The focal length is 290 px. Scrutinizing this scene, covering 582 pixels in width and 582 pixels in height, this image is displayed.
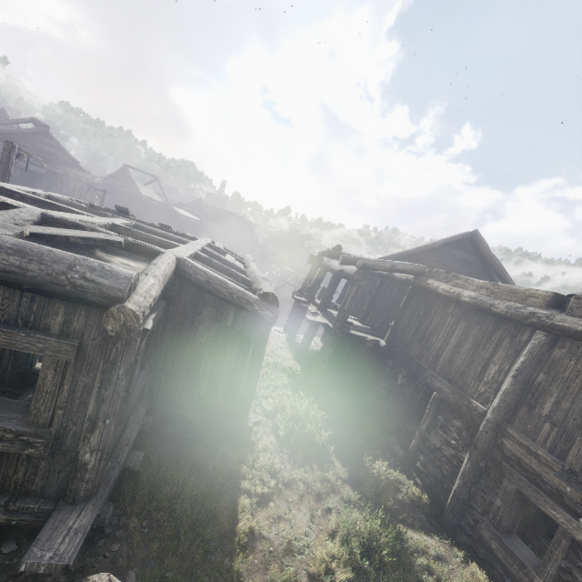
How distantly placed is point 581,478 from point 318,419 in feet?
17.4

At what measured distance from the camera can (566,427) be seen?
5109 millimetres

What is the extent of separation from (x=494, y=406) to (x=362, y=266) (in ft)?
17.5

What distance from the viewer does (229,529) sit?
4695 mm

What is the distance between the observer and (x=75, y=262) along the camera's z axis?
3.39m

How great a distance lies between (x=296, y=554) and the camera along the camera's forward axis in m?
4.62

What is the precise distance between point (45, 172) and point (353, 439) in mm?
30537

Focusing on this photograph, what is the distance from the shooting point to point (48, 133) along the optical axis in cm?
2475

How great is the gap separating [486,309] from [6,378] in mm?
10358

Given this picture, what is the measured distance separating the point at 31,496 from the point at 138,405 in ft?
6.87

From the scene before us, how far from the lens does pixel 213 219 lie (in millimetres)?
57188

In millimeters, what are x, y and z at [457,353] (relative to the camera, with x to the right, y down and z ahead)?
(4480, 1672, 7812)

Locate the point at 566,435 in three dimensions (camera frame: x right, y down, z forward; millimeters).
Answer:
(4800, 2515, 5078)

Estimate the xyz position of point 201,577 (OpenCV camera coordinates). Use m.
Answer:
(-1.20, 3.85, 3.91)

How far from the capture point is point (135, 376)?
4.35 m

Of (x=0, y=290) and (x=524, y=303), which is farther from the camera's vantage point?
(x=524, y=303)

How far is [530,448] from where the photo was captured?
5.44 meters

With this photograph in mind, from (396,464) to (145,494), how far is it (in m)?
6.41

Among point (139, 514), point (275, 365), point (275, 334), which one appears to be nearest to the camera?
point (139, 514)

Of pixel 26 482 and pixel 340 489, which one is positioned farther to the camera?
pixel 340 489

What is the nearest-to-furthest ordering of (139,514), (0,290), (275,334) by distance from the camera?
(0,290), (139,514), (275,334)

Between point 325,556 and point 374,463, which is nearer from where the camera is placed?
point 325,556

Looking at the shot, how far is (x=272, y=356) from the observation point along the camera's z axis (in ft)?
41.1
